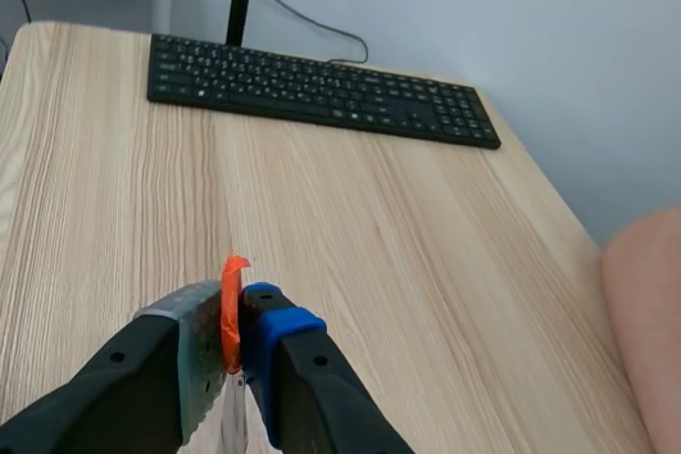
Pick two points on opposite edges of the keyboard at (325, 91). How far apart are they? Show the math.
Physical span ≈ 40.9 cm
Edges: (149, 67), (488, 115)
Span in the image = √((488 - 149)² + (115 - 67)²) = 342 px
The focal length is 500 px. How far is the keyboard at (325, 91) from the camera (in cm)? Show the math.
Depth = focal length × physical span / span in the image = 500 × 40.9 / 342 = 59.8 cm
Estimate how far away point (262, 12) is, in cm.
82.4
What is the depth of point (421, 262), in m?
0.445
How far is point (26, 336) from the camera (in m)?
0.317
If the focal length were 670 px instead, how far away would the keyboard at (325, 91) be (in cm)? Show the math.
Depth = focal length × physical span / span in the image = 670 × 40.9 / 342 = 80.1 cm
